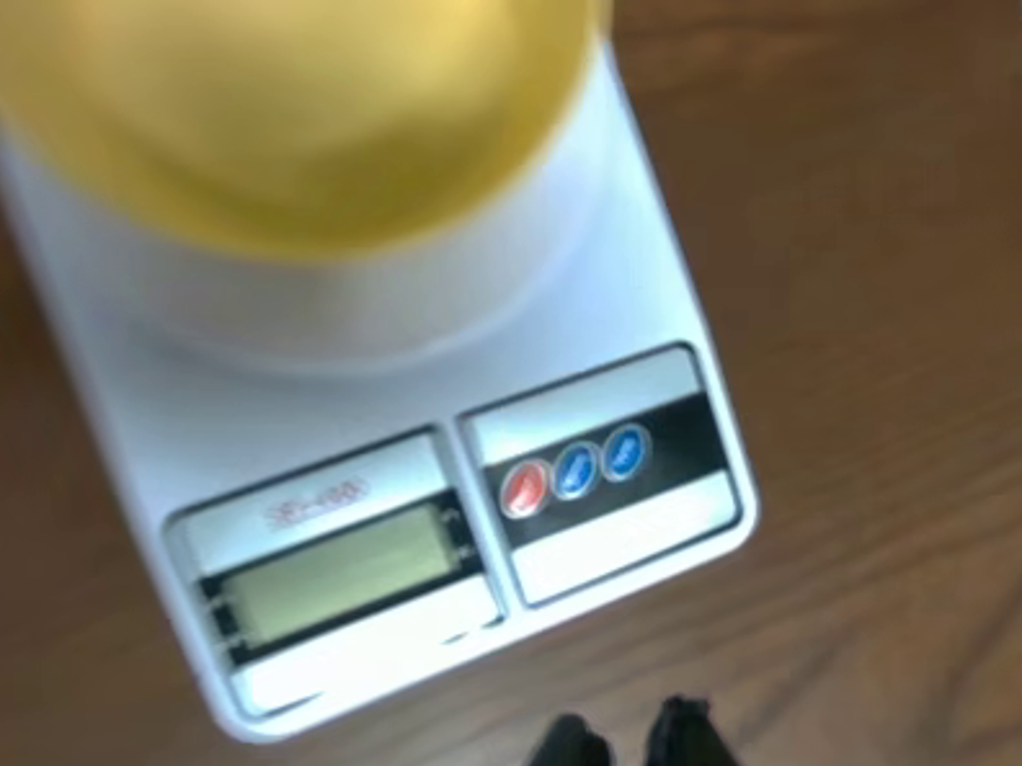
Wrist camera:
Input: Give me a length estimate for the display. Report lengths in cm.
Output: 5.3 centimetres
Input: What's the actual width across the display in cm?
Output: 1.9 centimetres
